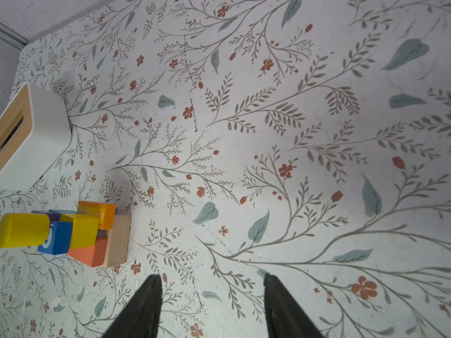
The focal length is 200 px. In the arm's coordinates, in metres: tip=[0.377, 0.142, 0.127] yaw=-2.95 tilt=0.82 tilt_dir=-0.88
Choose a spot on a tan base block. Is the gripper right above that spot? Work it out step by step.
Tan base block: pixel (116, 235)
Spot straight below the gripper: (264, 253)
Error right in the image ~ -0.182 m
Error up in the image ~ 0.013 m
Image right, in the arm's axes = (cos(yaw), sin(yaw)) = (cos(-2.95), sin(-2.95)) = (-0.982, -0.190)
Image up, in the arm's axes = (-sin(yaw), cos(yaw)) = (0.190, -0.982)
Move = error right * image right + error up * image up = -0.182 * (-0.982, -0.190) + 0.013 * (0.190, -0.982) = (0.181, 0.022) m
Goal = tip + move = (0.377, 0.142) + (0.181, 0.022) = (0.558, 0.164) m
Length of the move = sqrt(0.181**2 + 0.022**2) = 0.182 m
Lined up (within 0.02 m)? 0.182 >= 0.02, so no
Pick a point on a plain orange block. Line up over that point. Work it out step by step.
Plain orange block: pixel (102, 210)
Spot straight below the gripper: (264, 253)
Error right in the image ~ -0.180 m
Error up in the image ~ 0.041 m
Image right, in the arm's axes = (cos(yaw), sin(yaw)) = (cos(-2.95), sin(-2.95)) = (-0.982, -0.190)
Image up, in the arm's axes = (-sin(yaw), cos(yaw)) = (0.190, -0.982)
Move = error right * image right + error up * image up = -0.180 * (-0.982, -0.190) + 0.041 * (0.190, -0.982) = (0.185, -0.006) m
Goal = tip + move = (0.377, 0.142) + (0.185, -0.006) = (0.562, 0.136) m
Length of the move = sqrt(0.185**2 + (-0.006)**2) = 0.185 m
Already lined up (within 0.02 m)? 0.185 >= 0.02, so no
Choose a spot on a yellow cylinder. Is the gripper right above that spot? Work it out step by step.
Yellow cylinder: pixel (23, 230)
Spot straight below the gripper: (264, 253)
Error right in the image ~ -0.199 m
Error up in the image ~ 0.021 m
Image right, in the arm's axes = (cos(yaw), sin(yaw)) = (cos(-2.95), sin(-2.95)) = (-0.982, -0.190)
Image up, in the arm's axes = (-sin(yaw), cos(yaw)) = (0.190, -0.982)
Move = error right * image right + error up * image up = -0.199 * (-0.982, -0.190) + 0.021 * (0.190, -0.982) = (0.199, 0.017) m
Goal = tip + move = (0.377, 0.142) + (0.199, 0.017) = (0.576, 0.159) m
Length of the move = sqrt(0.199**2 + 0.017**2) = 0.200 m
Lined up (within 0.02 m)? 0.200 >= 0.02, so no
